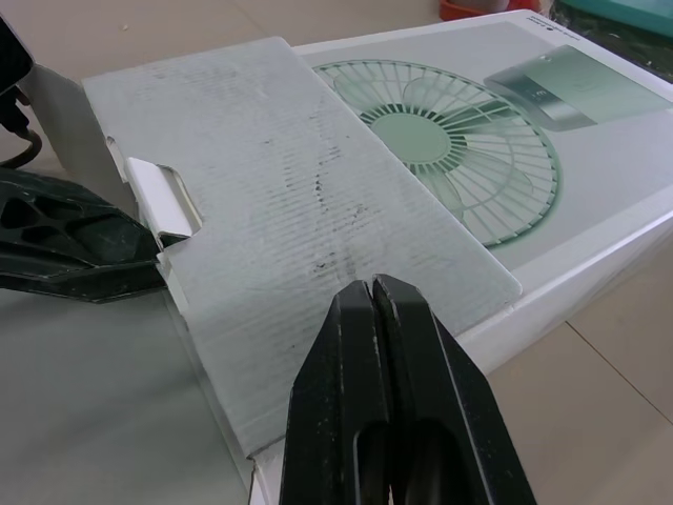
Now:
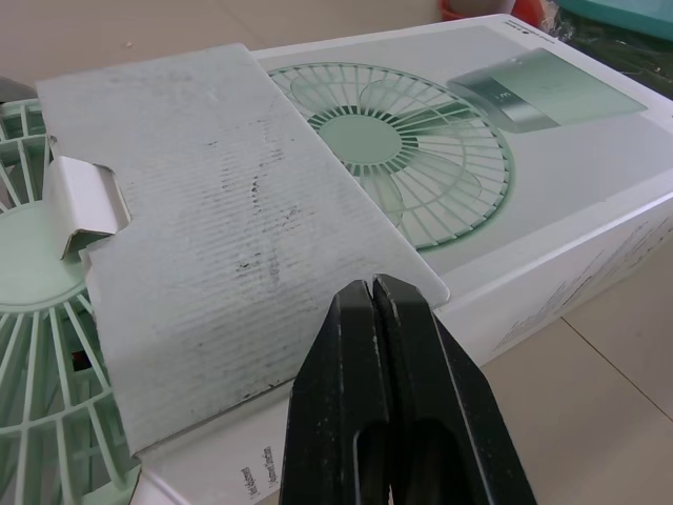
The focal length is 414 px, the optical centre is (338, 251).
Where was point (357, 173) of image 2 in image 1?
[413, 171]
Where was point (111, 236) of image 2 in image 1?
[188, 238]
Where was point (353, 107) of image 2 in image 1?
[399, 106]
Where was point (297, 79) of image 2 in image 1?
[339, 77]
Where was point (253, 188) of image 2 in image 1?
[317, 187]
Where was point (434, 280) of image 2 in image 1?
[508, 278]
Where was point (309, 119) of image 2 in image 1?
[359, 117]
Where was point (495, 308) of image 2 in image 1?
[551, 303]
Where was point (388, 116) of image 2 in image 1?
[433, 114]
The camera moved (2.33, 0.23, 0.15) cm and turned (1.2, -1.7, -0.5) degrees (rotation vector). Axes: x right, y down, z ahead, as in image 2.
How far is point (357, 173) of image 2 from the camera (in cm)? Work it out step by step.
In image 1: (413, 171)
Lens distortion: small
Corrected for the turn = (413, 171) rotated by (-1.2, 1.7, 0.5) degrees = (426, 180)
Disparity in x = 426 − 357 = 69 px
Pixels from centre = 426 − 338 = 88 px
Depth = (focal length × move right − pixels from centre × move ahead) ÷ disparity = (414 × 2.33 − 88 × 0.15) ÷ 69 = (964.62 − 13.2) ÷ 69 = 951.42 ÷ 69 = 13.8 cm
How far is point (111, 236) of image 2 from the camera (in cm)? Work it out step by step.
In image 1: (188, 238)
Lens distortion: small
Corrected for the turn = (188, 238) rotated by (-1.2, 1.7, 0.5) degrees = (202, 246)
Disparity in x = 202 − 111 = 91 px
Pixels from centre = 202 − 338 = -136 px
Depth = (focal length × move right − pixels from centre × move ahead) ÷ disparity = (414 × 2.33 − (-136) × 0.15) ÷ 91 = (964.62 − (-20.4)) ÷ 91 = 985.02 ÷ 91 = 10.8 cm
